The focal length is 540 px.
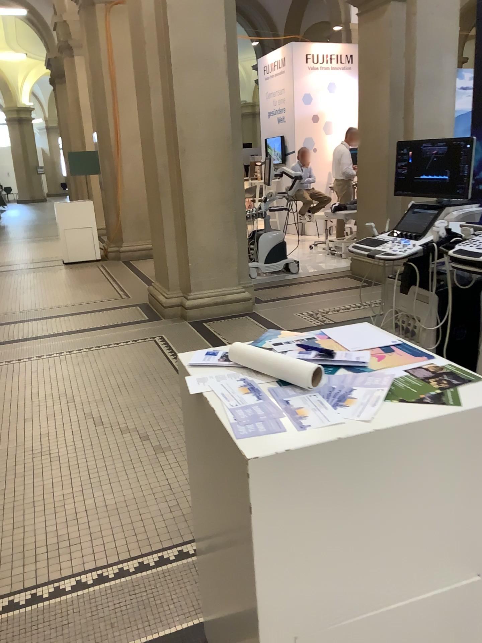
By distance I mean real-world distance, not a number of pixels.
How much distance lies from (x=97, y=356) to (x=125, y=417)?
1.21m

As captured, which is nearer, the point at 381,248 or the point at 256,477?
the point at 256,477

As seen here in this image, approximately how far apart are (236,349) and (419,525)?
57cm

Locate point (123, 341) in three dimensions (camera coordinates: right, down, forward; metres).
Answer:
(-1.06, 0.20, 4.77)

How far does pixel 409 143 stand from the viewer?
11.0 feet

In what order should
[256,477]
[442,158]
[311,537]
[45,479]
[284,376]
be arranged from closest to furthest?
[256,477], [311,537], [284,376], [45,479], [442,158]

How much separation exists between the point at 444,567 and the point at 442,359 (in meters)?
0.46

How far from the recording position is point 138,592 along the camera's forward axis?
1.96 meters

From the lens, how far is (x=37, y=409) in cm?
352

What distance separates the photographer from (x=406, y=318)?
347cm

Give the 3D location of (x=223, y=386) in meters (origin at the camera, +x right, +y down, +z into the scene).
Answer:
(-0.04, 0.16, 1.25)

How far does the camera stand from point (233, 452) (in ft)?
3.21

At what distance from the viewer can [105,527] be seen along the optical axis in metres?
2.33

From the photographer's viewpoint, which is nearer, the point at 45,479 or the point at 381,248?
the point at 45,479

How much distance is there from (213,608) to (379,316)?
8.88ft

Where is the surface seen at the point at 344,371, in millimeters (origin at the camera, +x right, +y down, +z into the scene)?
(241, 123, 1268)

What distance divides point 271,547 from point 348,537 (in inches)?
6.6

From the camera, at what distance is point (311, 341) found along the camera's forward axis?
1.45 m

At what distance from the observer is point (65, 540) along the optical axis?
2.26 metres

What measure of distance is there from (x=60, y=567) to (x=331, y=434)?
1608 millimetres

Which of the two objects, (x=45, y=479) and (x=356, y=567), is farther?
(x=45, y=479)

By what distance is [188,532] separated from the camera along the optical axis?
2252mm

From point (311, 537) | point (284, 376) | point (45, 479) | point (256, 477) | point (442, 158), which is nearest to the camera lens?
point (256, 477)
